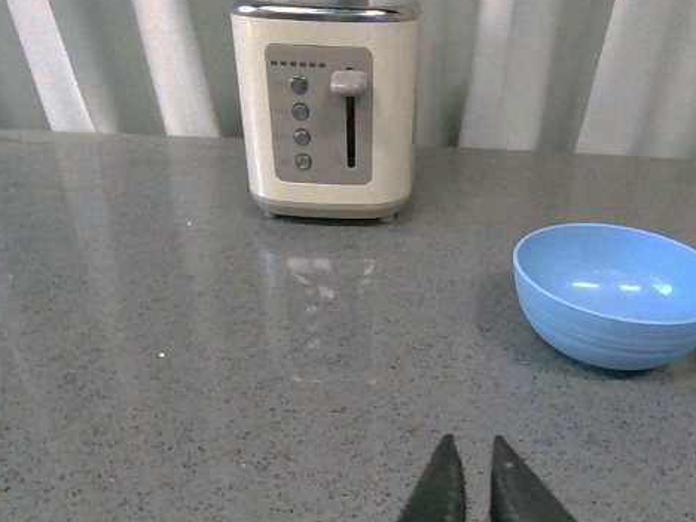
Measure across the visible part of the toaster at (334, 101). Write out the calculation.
Real span ≈ 14.6 cm
Edge pixels: (240, 98), (414, 104)
Apparent span = √((414 − 240)² + (104 − 98)²) = 174 px
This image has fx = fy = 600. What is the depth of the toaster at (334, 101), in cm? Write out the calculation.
Distance = focal length × real span ÷ apparent span = 600 × 14.6 ÷ 174 = 50.3 cm
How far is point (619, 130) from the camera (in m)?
0.775
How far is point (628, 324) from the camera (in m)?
0.325
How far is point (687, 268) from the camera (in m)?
0.402
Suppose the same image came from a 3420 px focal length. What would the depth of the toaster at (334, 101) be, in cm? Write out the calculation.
Distance = focal length × real span ÷ apparent span = 3420 × 14.6 ÷ 174 = 287.0 cm
